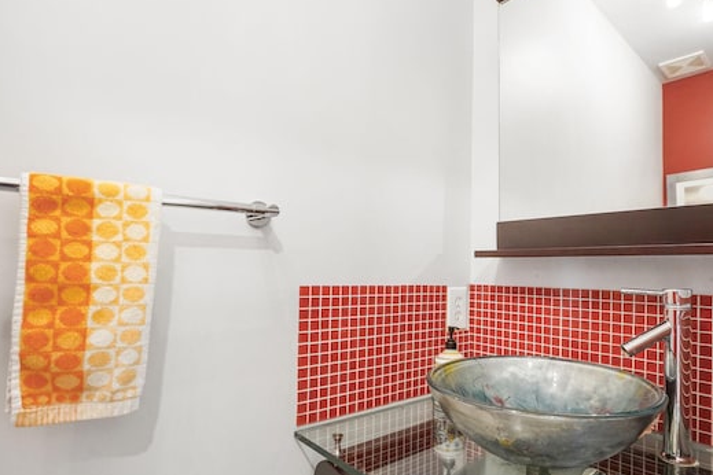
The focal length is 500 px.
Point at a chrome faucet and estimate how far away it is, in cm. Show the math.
Location: (672, 368)
Edges: (664, 290), (683, 466)
Apparent span = √((683 − 664)² + (466 − 290)²) = 177 px
Real span ≈ 31.7 cm
Distance = focal length × real span ÷ apparent span = 500 × 31.7 ÷ 177 = 89.5 cm
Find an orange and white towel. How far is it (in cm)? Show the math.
Location: (81, 299)
Edges: (65, 420), (95, 181)
Apparent span = √((95 − 65)² + (420 − 181)²) = 241 px
Real span ≈ 37.2 cm
Distance = focal length × real span ÷ apparent span = 500 × 37.2 ÷ 241 = 77.2 cm
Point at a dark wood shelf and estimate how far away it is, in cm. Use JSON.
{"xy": [639, 234], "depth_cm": 103.9}
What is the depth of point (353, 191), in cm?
115.0
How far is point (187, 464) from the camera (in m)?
0.92
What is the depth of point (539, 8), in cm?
125.7
